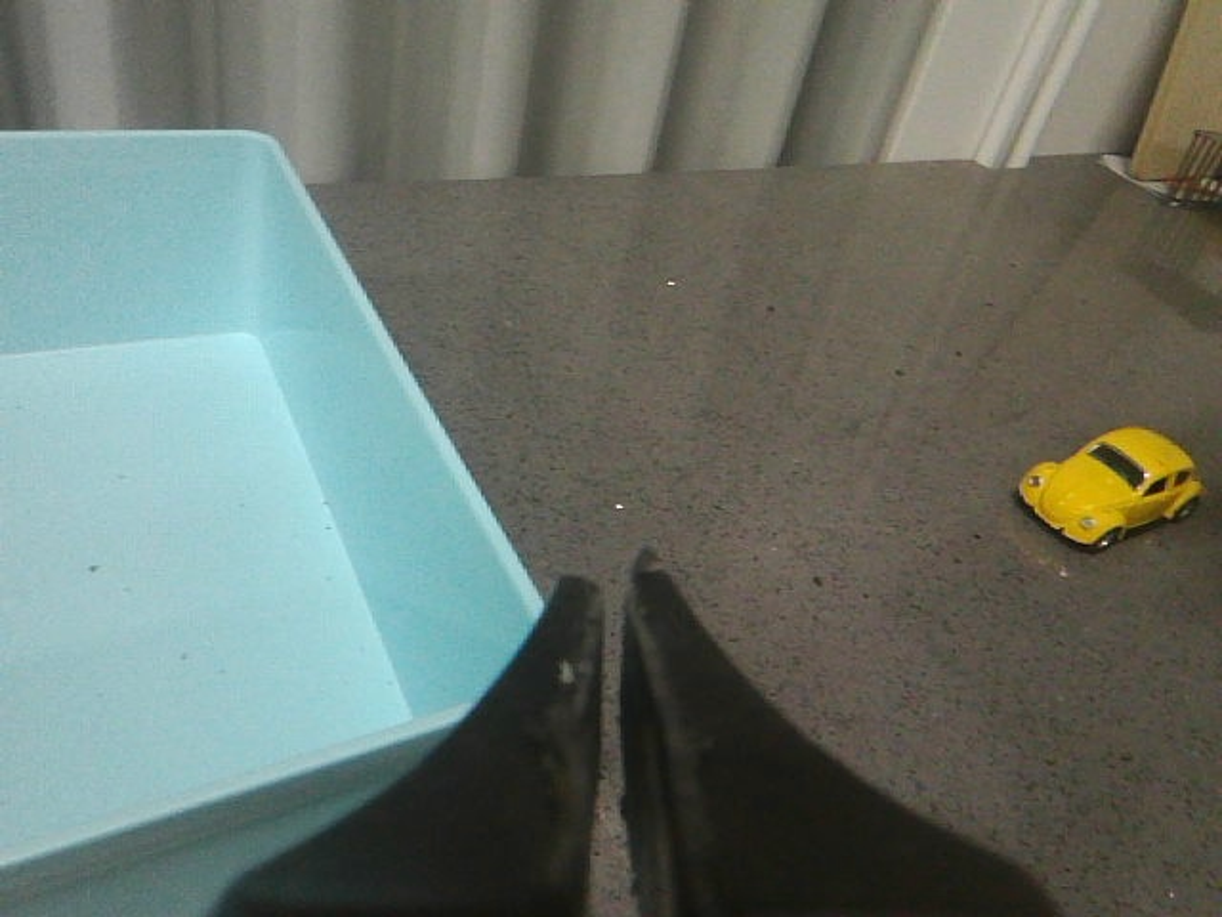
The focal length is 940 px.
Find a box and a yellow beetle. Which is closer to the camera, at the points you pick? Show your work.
Box: pixel (264, 587), depth ≈ 32.7 cm
Yellow beetle: pixel (1131, 478), depth ≈ 47.4 cm
Depths: 32.7 < 47.4
Closer to the camera: box
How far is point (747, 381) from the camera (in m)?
0.532
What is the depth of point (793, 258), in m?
0.676
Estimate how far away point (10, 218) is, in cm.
37.1
